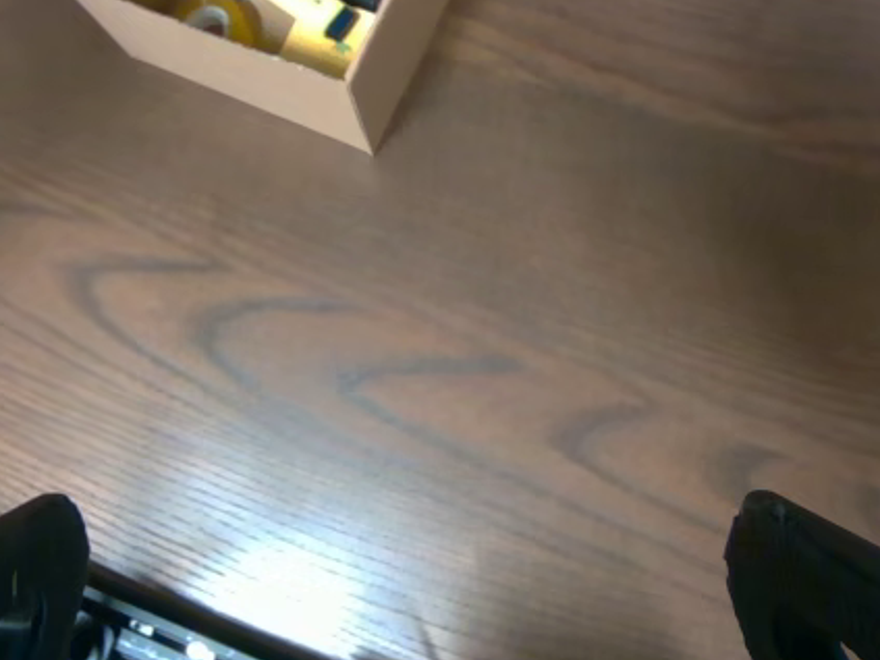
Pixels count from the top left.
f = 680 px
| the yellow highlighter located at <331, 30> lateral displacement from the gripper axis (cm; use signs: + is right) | -4.5 |
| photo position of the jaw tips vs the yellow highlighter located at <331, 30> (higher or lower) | lower |
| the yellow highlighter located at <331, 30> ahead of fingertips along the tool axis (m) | 0.391 |
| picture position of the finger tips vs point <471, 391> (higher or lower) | lower |
